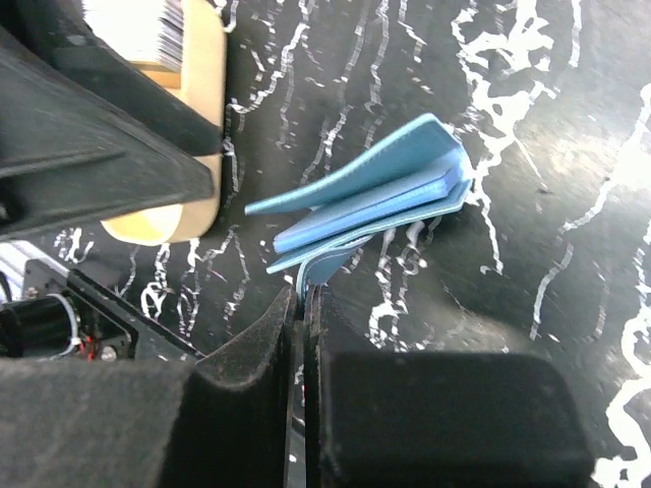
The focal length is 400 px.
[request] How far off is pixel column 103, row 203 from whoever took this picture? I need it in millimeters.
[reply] Looking through the camera, pixel column 103, row 203 is about 154 mm away.
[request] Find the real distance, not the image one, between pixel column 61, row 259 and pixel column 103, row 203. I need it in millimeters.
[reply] Measured point to point, pixel column 61, row 259 and pixel column 103, row 203 are 349 mm apart.
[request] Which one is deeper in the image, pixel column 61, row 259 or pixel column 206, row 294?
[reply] Comparing pixel column 61, row 259 and pixel column 206, row 294, the more distant object is pixel column 61, row 259.
